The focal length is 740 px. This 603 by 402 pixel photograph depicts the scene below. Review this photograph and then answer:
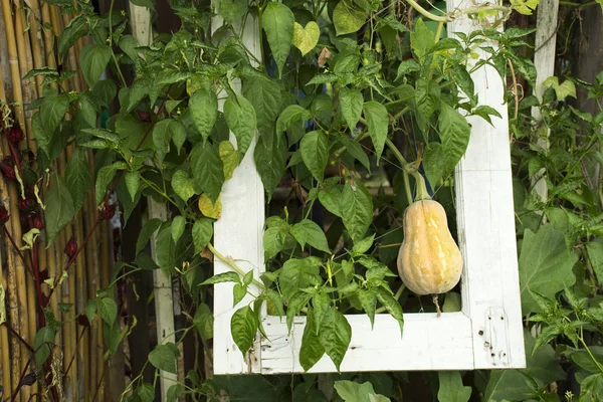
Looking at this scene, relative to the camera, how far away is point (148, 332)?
2.08 meters

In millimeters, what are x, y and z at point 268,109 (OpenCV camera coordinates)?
(-62, -174, 1390)

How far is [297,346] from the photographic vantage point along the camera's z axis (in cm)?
143

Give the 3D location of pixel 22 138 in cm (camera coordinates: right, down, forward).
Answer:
(-59, -13, 154)

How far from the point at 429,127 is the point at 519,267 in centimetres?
38

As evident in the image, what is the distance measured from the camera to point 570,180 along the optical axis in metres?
1.67

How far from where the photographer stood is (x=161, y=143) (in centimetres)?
142

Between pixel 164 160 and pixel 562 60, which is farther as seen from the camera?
pixel 562 60

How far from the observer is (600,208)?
6.53 feet

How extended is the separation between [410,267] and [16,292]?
824mm

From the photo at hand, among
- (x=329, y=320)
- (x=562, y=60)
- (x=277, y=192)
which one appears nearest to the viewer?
(x=329, y=320)

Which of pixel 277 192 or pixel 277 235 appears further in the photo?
pixel 277 192

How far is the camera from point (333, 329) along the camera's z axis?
1.27 meters

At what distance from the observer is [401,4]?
1812mm

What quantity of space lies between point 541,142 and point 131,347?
1231 millimetres

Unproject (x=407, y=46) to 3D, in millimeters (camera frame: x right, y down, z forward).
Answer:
(258, -376, 1791)

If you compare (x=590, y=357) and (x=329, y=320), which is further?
(x=590, y=357)

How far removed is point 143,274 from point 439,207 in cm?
97

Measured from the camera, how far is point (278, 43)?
1348 millimetres

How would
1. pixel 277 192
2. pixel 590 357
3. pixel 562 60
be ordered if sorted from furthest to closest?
pixel 277 192, pixel 562 60, pixel 590 357

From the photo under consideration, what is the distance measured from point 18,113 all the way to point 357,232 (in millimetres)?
757

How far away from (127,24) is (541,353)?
1.28 m

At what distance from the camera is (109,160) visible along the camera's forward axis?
1.52 m
